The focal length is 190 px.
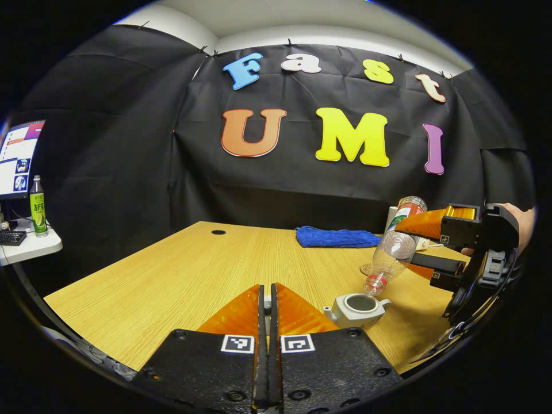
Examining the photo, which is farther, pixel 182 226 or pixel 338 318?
pixel 182 226

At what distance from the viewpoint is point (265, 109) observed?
0.75 metres

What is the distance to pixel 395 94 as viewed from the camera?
2.038ft

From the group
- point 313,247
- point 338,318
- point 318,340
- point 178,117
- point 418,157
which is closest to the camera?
point 318,340

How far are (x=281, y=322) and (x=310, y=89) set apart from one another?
0.98 meters

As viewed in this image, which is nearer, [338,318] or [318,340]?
[318,340]

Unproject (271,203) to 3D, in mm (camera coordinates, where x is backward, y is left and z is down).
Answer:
(-747, 20, -15)

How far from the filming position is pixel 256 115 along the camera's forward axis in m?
0.76

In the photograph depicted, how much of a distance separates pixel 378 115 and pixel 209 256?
0.94 metres

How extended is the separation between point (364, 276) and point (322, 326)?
1.099 ft

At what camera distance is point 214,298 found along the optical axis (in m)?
0.24

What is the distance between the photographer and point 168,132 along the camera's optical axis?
69.3 centimetres

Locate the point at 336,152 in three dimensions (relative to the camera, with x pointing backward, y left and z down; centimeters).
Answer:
(-70.9, -25.5, -26.3)

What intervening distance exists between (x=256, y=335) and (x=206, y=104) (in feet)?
3.35

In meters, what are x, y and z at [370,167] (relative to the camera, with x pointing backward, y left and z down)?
(-0.689, -0.403, -0.194)

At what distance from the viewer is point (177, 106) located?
705mm

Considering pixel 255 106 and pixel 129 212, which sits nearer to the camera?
pixel 129 212

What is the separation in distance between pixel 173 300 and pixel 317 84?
3.476 ft

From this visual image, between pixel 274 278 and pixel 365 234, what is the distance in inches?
18.56

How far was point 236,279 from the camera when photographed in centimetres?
31.0

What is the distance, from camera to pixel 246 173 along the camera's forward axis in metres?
0.75

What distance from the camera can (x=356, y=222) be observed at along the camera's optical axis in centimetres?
72.4

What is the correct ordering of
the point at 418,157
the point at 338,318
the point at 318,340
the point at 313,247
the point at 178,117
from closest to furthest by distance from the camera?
the point at 318,340 → the point at 338,318 → the point at 313,247 → the point at 418,157 → the point at 178,117
